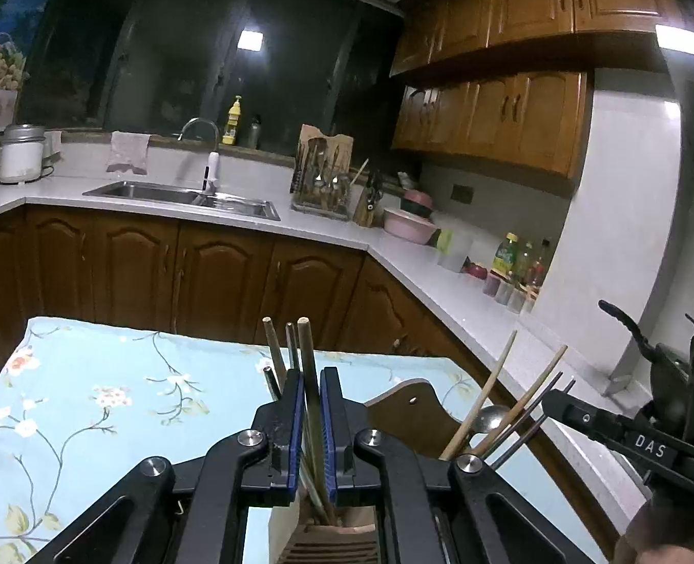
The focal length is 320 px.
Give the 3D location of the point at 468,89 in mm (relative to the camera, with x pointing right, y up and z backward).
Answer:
(555, 837, -1128)

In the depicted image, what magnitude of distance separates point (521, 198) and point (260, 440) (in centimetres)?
143.7

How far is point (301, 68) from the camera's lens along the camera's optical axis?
4.972ft

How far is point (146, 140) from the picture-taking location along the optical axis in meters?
1.248

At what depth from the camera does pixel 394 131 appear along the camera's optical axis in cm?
180.1

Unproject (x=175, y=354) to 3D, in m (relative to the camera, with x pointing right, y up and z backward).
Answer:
(-0.243, -0.103, -0.397)

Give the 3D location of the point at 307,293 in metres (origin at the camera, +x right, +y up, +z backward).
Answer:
(-0.159, -0.045, -1.258)

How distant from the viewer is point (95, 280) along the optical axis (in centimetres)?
94.8

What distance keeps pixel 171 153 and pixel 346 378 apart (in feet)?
4.845

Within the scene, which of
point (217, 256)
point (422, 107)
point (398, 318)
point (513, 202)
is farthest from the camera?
point (422, 107)

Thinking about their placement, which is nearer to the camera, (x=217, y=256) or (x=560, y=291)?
(x=560, y=291)

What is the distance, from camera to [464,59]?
1.018 metres

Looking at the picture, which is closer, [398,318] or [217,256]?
[398,318]

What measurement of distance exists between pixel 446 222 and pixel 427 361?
1.239 meters

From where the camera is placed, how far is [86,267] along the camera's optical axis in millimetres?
916

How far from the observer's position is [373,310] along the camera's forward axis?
1134 millimetres

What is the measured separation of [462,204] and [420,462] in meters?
1.670

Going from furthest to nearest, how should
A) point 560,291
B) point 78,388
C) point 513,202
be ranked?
point 513,202 > point 560,291 > point 78,388

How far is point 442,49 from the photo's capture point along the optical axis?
3.639 feet

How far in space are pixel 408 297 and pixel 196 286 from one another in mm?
771

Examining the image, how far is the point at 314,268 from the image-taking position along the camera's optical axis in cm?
122.5

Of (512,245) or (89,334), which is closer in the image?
(89,334)

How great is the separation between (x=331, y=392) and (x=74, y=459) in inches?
11.89
